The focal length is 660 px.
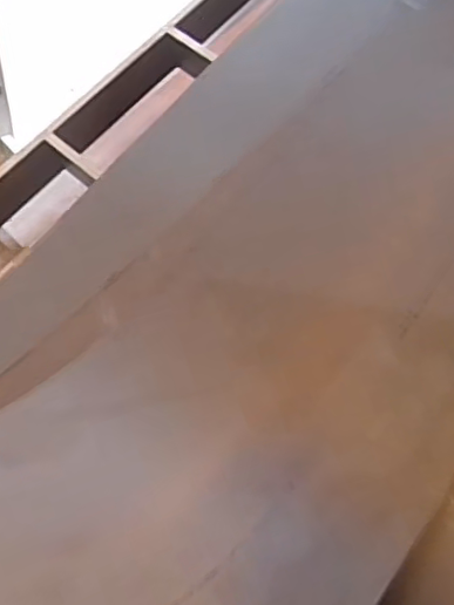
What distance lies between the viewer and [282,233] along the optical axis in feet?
3.728

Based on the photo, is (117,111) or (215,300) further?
(117,111)

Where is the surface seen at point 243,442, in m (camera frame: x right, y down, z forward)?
(0.028, 0.218, 1.051)

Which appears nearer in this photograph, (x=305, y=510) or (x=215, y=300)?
(x=305, y=510)

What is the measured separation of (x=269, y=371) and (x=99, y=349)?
30.7cm

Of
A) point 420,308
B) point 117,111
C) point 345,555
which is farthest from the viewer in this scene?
point 117,111

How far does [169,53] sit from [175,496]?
979 mm

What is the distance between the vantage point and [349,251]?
1.074 metres

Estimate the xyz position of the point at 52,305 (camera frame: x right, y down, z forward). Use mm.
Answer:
(-306, 3, 1201)

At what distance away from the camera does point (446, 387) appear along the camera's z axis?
100.9cm

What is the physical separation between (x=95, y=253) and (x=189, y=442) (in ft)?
1.254

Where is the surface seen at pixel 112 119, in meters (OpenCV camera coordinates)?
(-0.258, -0.416, 1.491)

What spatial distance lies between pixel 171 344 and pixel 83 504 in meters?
0.336

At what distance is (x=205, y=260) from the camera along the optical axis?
1.171 metres

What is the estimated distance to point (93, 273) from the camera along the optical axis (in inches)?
47.28

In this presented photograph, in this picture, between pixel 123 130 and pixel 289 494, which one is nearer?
pixel 289 494

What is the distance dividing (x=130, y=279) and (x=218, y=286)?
0.162 metres

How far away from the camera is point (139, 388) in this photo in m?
1.145

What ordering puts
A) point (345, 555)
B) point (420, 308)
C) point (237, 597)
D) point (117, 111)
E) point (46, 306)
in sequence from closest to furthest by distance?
1. point (237, 597)
2. point (345, 555)
3. point (420, 308)
4. point (46, 306)
5. point (117, 111)

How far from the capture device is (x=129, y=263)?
3.939 feet

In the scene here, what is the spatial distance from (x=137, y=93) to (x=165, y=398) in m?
0.755

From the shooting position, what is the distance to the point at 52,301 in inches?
47.30

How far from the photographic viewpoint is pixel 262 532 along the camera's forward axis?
0.937 metres
